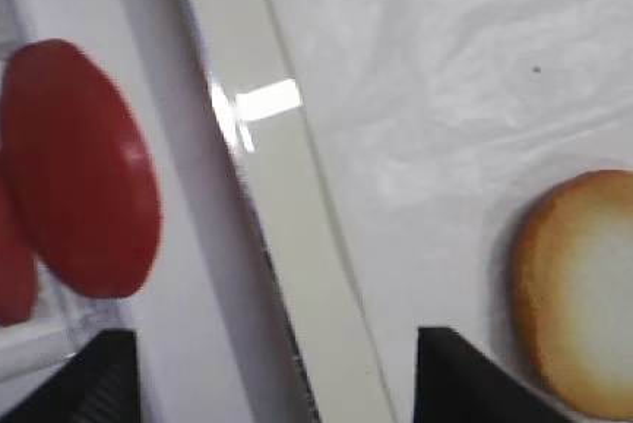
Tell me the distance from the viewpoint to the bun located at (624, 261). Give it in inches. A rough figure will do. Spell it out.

eleven inches

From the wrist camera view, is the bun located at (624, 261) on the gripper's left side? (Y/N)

N

